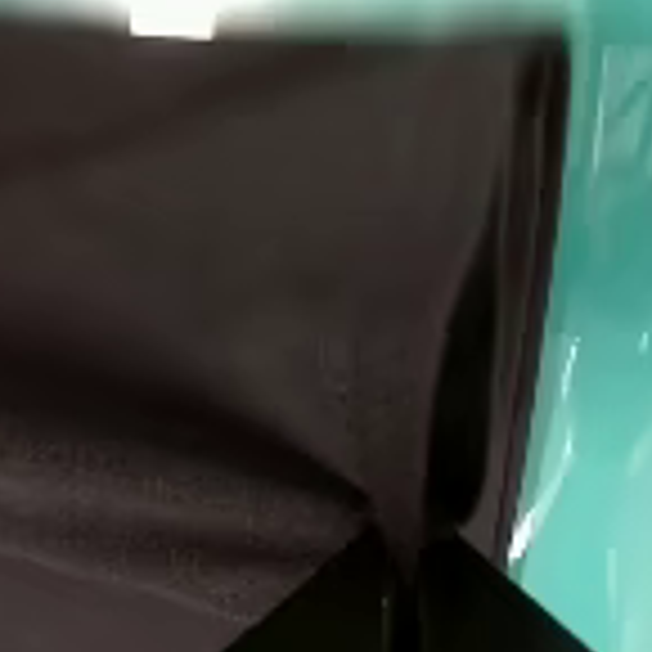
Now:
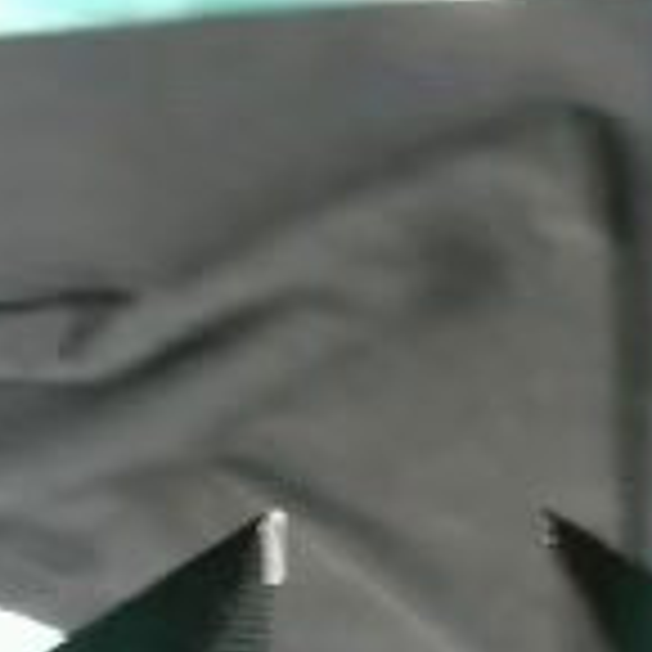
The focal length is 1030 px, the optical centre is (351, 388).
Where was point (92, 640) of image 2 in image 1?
on the gripper
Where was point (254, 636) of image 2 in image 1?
on the gripper
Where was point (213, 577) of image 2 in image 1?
on the gripper
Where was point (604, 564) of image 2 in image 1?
on the gripper
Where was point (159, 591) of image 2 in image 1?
on the gripper
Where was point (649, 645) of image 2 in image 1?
on the gripper
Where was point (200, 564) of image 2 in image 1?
on the gripper
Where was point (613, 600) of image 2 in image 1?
on the gripper
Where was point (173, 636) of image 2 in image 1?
on the gripper
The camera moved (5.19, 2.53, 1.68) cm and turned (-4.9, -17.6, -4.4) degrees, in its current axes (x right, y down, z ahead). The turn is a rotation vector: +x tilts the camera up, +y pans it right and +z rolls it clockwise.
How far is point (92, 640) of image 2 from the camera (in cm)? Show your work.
In image 1: it moves with the camera, so can't triangulate
Estimated depth: about 11.9 cm
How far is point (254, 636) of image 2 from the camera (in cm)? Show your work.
In image 1: it moves with the camera, so can't triangulate
Estimated depth: about 15.0 cm
